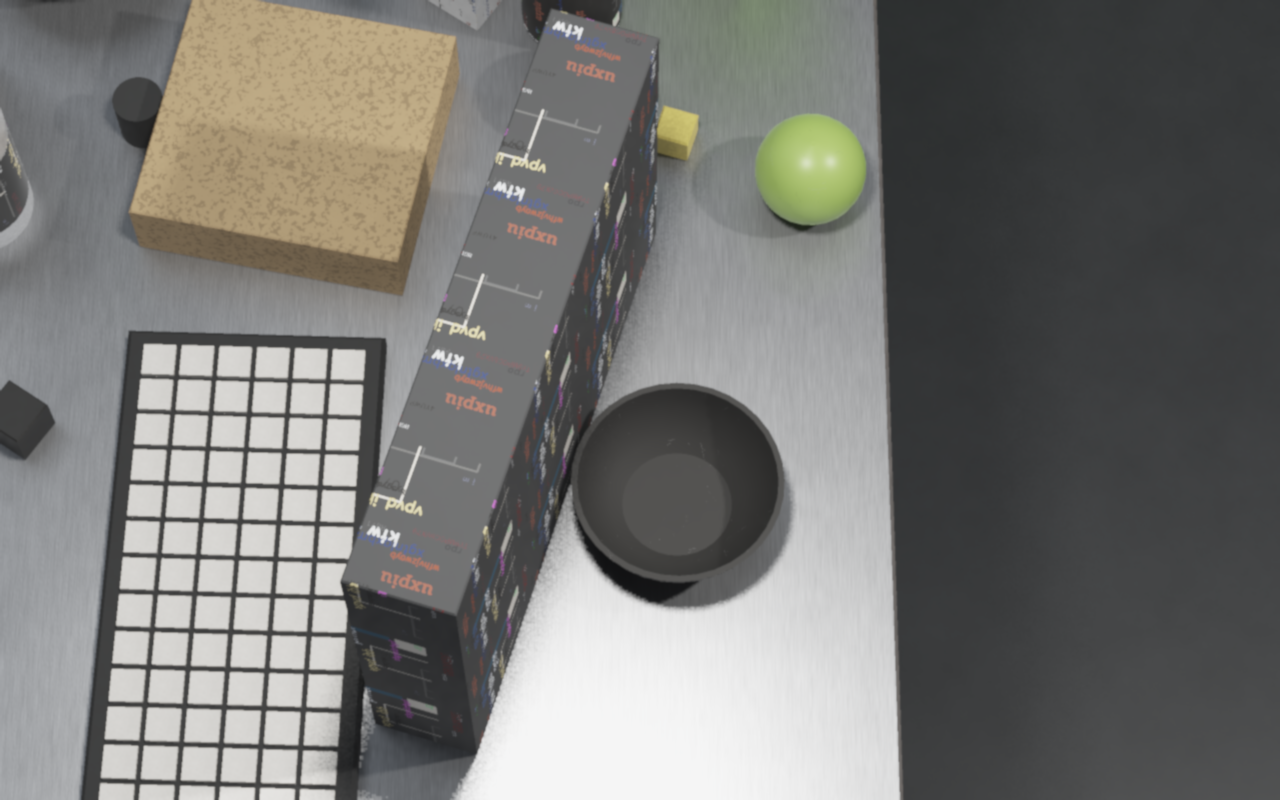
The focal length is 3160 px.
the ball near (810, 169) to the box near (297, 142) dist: 0.26 meters
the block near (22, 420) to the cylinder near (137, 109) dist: 0.18 meters
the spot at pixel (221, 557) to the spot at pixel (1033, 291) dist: 1.03 meters
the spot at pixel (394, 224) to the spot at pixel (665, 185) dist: 0.15 meters
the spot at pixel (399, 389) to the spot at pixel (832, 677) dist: 0.26 meters
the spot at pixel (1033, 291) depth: 2.43 meters
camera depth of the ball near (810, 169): 1.59 meters
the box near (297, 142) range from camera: 1.61 meters
